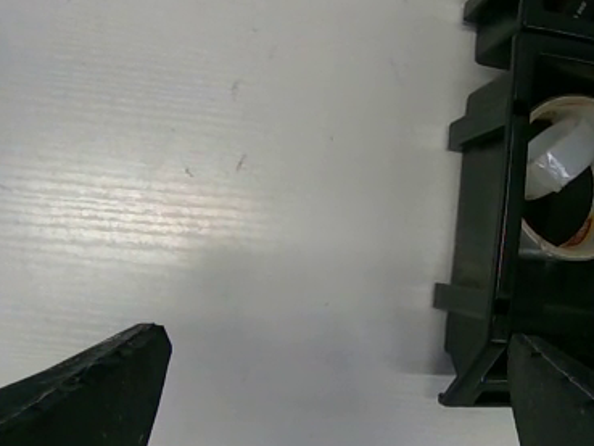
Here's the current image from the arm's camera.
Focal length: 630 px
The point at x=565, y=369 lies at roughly 11 centimetres from the camera.
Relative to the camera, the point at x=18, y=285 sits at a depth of 32 centimetres.
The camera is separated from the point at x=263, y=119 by 34 centimetres.
